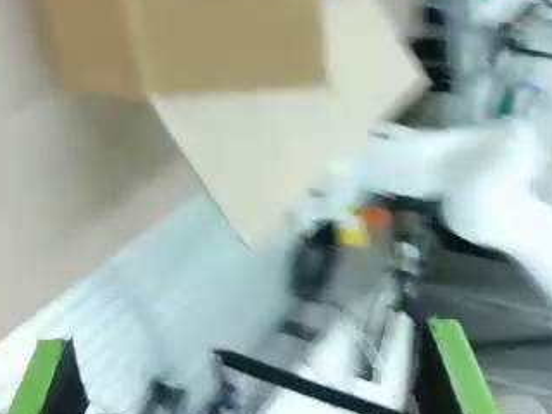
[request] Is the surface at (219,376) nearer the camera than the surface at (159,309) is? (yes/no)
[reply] no
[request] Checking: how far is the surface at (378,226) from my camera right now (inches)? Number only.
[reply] 49.4
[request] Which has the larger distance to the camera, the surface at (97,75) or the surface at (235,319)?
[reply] surface at (235,319)
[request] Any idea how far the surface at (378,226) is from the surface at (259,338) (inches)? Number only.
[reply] 13.2
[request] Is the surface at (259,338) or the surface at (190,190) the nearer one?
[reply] surface at (190,190)
